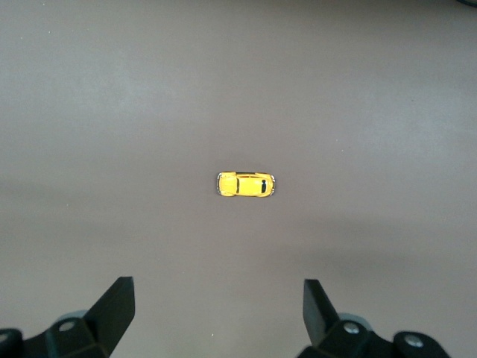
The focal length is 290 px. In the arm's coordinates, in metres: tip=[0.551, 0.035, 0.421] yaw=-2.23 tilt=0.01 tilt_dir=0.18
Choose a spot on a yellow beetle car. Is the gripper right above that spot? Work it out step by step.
Yellow beetle car: at (232, 183)
Spot straight below the gripper: (234, 189)
Offset right in the picture ≈ -0.003 m
Offset up in the picture ≈ 0.013 m
Picture right, in the arm's axes = (cos(yaw), sin(yaw)) = (cos(-2.23), sin(-2.23)) = (-0.612, -0.790)
Picture up, in the arm's axes = (-sin(yaw), cos(yaw)) = (0.790, -0.612)
Move = offset right × picture right + offset up × picture up = -0.003 × (-0.612, -0.790) + 0.013 × (0.790, -0.612) = (0.012, -0.006) m
New position = tip + move = (0.551, 0.035) + (0.012, -0.006) = (0.563, 0.029) m
Distance to move = √(0.012² + (-0.006)²) = 0.013 m
Lined up (within 0.02 m)? 0.013 < 0.02, so yes
